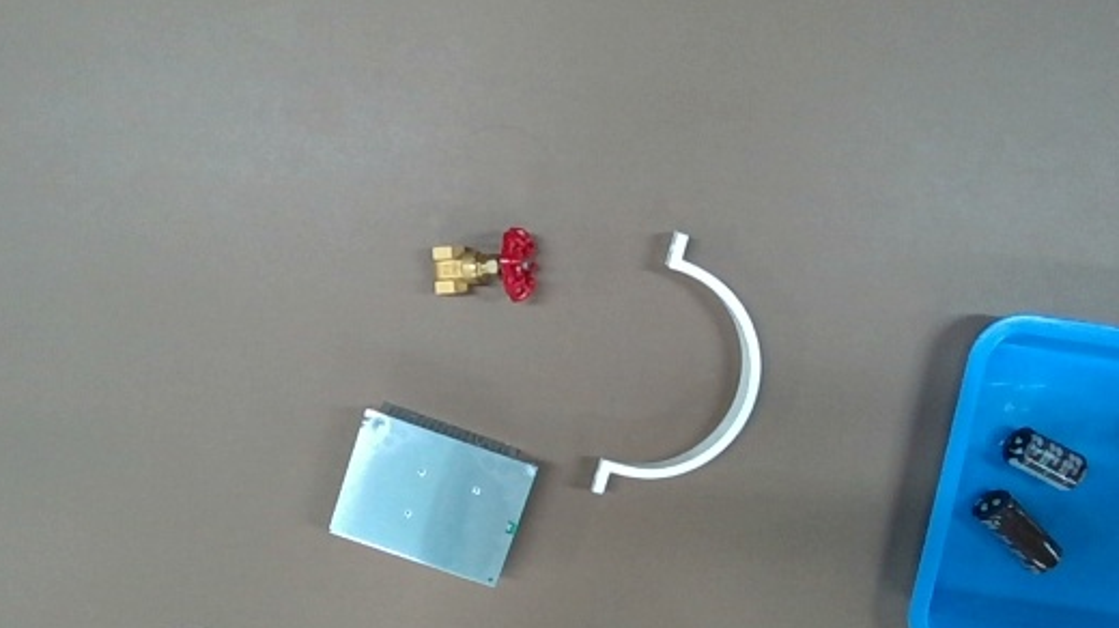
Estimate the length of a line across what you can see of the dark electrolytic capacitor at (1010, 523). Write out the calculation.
Real size ≈ 7.1 cm
Endpoints: (982, 495), (1054, 566)
Apparent size = √((1054 − 982)² + (566 − 495)²) = 101 px
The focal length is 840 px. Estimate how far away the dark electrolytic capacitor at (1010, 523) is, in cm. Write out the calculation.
Depth = focal length × real size / apparent size = 840 × 7.1 / 101 = 59.0 cm
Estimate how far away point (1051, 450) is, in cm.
59.2
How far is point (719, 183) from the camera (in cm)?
60.2
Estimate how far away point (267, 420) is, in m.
0.64
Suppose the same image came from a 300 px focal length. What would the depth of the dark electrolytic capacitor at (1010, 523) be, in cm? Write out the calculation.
Depth = focal length × real size / apparent size = 300 × 7.1 / 101 = 21.1 cm
